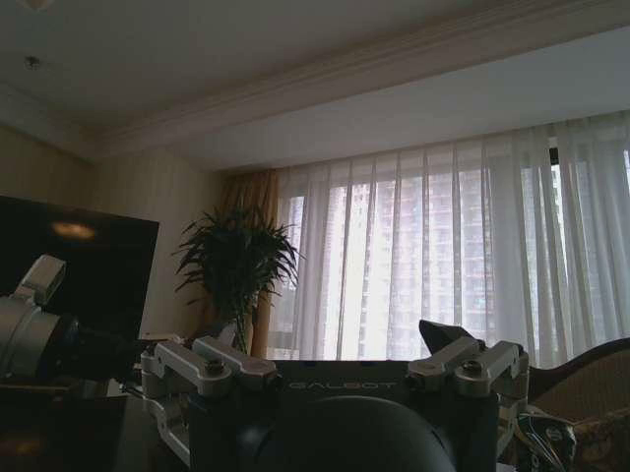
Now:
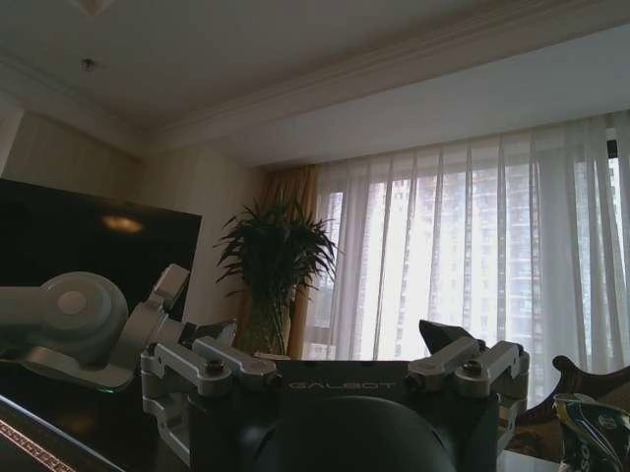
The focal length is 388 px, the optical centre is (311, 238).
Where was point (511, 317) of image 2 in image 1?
[466, 313]
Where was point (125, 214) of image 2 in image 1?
[76, 221]
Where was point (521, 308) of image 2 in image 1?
[475, 304]
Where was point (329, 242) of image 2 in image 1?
[290, 247]
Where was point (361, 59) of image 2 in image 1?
[320, 66]
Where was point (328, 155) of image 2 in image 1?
[288, 160]
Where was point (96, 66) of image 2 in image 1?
[41, 64]
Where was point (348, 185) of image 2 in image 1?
[309, 189]
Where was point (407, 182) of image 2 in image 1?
[366, 186]
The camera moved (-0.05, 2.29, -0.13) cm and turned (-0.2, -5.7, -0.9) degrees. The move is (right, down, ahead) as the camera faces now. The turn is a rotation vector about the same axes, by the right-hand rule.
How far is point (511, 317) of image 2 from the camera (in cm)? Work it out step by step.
In image 1: (466, 313)
Lens distortion: small
Without the rotation = (466, 313) rotated by (0.2, 5.7, 0.9) degrees = (511, 318)
Parallax in y = 318 - 317 = 1 px, too small to triangulate
Depth: about 216.5 cm
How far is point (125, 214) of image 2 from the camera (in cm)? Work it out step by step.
In image 1: (76, 221)
Lens distortion: small
Without the rotation = (76, 221) rotated by (0.2, 5.7, 0.9) degrees = (126, 217)
Parallax in y = 217 - 214 = 3 px, too small to triangulate
Depth: about 243.2 cm
